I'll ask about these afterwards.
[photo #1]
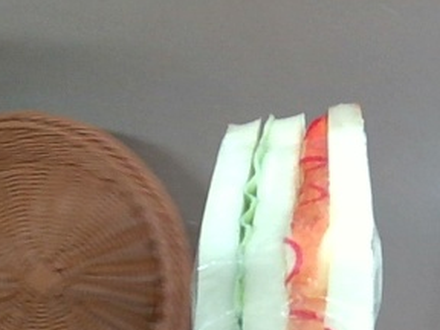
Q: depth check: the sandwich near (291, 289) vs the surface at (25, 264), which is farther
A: surface at (25, 264)
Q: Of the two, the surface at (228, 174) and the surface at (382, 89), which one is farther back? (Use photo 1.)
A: surface at (382, 89)
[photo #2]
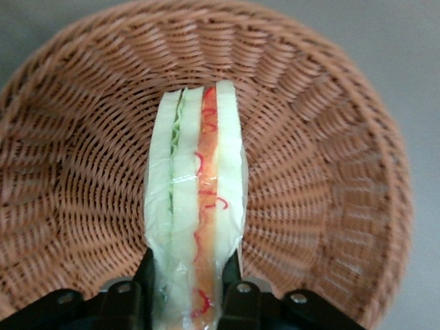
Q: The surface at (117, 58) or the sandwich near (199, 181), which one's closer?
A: sandwich near (199, 181)
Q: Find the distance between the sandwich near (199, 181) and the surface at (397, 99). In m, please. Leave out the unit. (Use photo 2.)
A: 0.200
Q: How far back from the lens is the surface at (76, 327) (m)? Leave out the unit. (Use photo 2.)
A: 0.104
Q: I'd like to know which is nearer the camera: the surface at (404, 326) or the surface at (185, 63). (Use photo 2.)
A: surface at (185, 63)
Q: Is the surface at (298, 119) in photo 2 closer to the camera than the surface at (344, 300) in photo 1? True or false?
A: false
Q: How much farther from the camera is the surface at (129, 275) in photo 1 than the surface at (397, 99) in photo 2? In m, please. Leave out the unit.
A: 0.290
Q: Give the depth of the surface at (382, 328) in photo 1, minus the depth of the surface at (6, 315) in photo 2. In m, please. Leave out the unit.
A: 0.296
